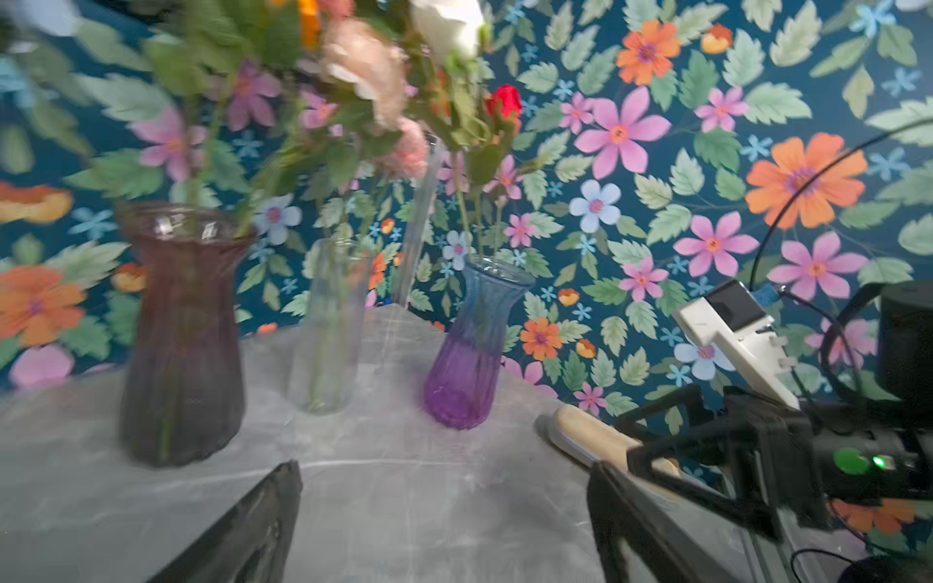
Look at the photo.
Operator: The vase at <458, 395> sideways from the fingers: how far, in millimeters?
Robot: It's 19 mm to the right.
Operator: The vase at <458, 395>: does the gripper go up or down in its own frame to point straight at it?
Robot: The gripper should go down.
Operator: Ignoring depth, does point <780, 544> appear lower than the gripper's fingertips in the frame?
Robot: Yes.
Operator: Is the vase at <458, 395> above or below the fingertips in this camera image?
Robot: In the camera image, the vase at <458, 395> is above the fingertips.
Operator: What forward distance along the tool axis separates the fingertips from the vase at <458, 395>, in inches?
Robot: Approx. 11.4 in.
